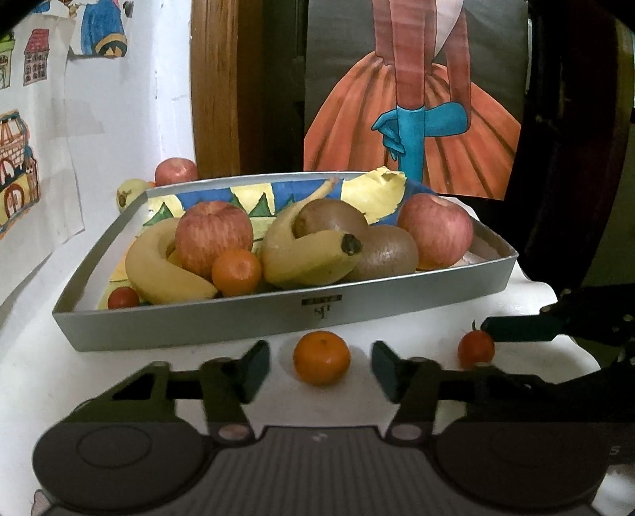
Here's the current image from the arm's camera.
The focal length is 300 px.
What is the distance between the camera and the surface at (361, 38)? 19.4 in
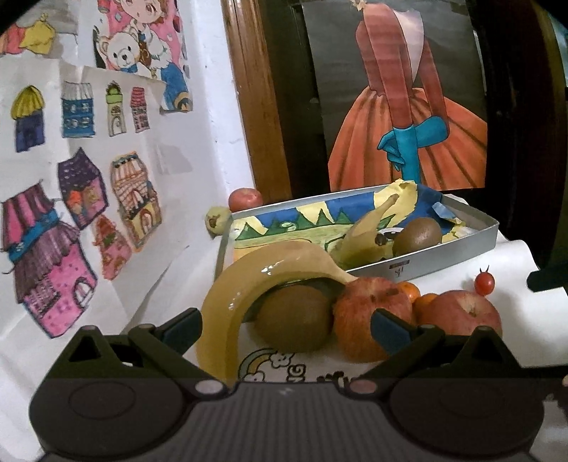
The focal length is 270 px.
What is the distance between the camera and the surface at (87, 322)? 6.6 in
